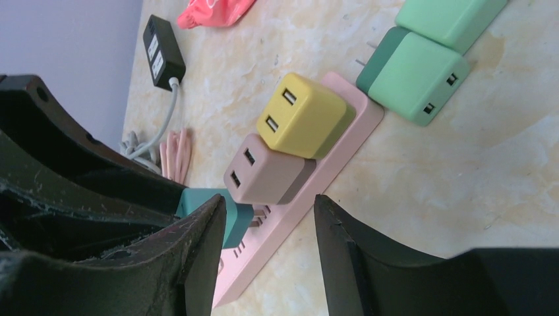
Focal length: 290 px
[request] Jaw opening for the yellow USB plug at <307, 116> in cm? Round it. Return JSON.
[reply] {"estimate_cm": 5}
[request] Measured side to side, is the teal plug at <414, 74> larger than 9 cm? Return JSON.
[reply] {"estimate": false}
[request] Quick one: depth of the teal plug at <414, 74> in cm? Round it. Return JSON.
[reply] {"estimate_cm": 15}
